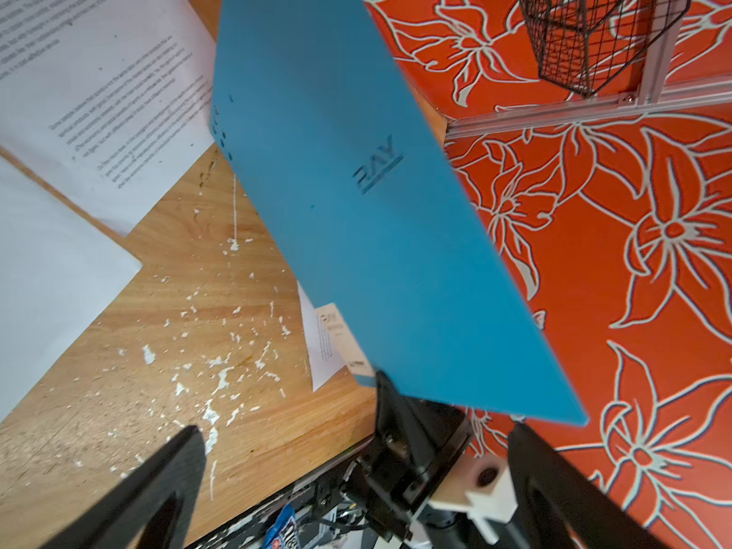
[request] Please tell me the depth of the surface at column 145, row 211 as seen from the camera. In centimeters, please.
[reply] 29.0 centimeters
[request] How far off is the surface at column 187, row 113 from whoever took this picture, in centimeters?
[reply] 30.7 centimeters
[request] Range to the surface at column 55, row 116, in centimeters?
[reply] 23.2 centimeters
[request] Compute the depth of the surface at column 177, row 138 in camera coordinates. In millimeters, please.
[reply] 303 millimeters
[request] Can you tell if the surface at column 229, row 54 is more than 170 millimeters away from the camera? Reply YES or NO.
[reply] YES
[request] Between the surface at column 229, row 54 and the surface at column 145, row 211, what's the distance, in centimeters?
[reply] 16.7 centimeters
